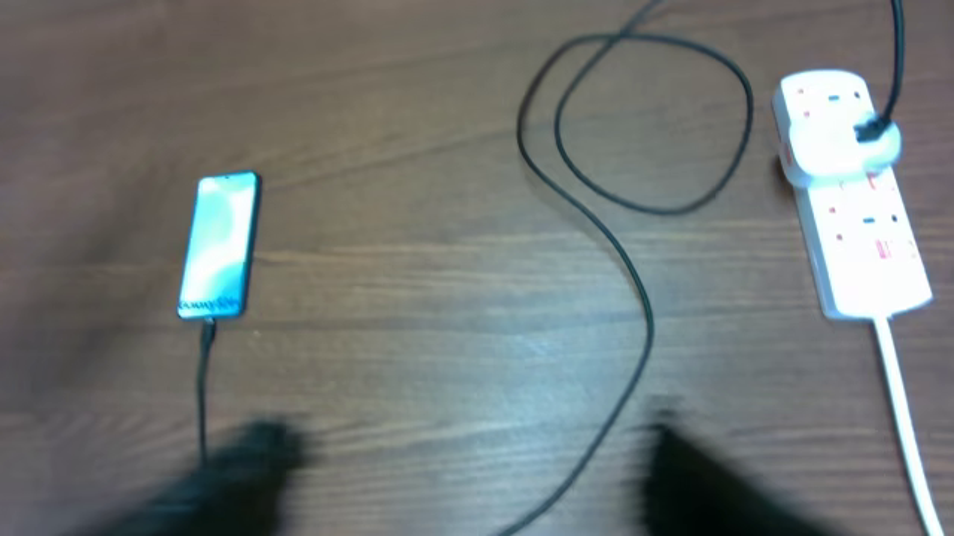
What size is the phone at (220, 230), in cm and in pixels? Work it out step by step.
Actual size ≈ 15.7 cm
Opposite edges: (210, 318), (228, 174)
Size in pixels = √((228 - 210)² + (318 - 174)²) = 145 px
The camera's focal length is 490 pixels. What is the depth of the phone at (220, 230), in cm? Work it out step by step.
Distance = focal length × actual size / size in pixels = 490 × 15.7 / 145 = 53.1 cm
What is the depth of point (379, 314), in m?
0.451
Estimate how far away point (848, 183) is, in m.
0.370
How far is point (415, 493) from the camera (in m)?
0.400
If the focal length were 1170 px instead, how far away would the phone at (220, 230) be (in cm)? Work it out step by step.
Distance = focal length × actual size / size in pixels = 1170 × 15.7 / 145 = 126.7 cm
